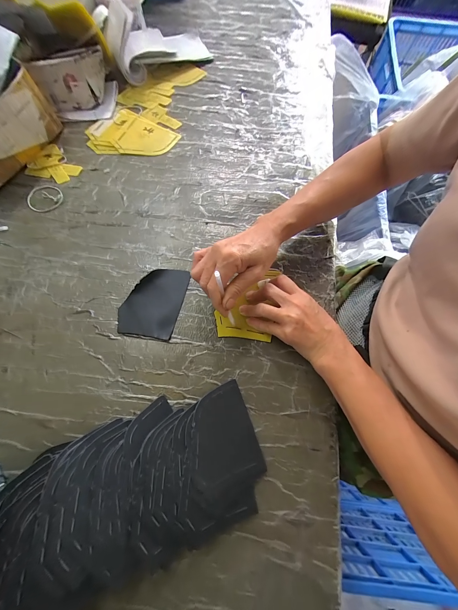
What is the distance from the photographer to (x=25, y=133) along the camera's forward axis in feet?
1.251

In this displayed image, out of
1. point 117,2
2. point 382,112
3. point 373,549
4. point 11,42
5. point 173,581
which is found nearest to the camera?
point 173,581

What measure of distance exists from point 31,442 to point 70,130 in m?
0.530

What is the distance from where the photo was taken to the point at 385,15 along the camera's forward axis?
2.798ft

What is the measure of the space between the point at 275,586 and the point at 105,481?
0.217 meters

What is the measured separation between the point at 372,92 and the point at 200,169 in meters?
0.663

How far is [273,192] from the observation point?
0.401m

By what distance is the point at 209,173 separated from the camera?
417 mm

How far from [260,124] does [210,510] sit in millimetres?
611

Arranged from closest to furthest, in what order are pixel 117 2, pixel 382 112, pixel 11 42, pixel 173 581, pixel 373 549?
1. pixel 173 581
2. pixel 11 42
3. pixel 117 2
4. pixel 373 549
5. pixel 382 112

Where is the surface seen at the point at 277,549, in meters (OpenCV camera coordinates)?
(0.055, 0.276, 0.265)

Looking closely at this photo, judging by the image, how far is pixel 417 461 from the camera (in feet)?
0.694

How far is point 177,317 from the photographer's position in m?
0.346

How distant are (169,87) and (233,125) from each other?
0.507 feet

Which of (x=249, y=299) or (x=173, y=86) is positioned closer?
(x=249, y=299)

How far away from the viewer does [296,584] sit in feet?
0.834

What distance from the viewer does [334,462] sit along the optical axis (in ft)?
0.947

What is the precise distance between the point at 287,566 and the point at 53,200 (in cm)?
60.2

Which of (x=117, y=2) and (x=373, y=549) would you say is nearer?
(x=117, y=2)

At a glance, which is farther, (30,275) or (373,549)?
(373,549)

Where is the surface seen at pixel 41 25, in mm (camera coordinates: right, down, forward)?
(-314, -469, 393)

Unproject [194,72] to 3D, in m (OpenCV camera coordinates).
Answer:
(-0.070, -0.467, 0.471)

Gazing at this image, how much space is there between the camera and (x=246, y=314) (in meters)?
0.332
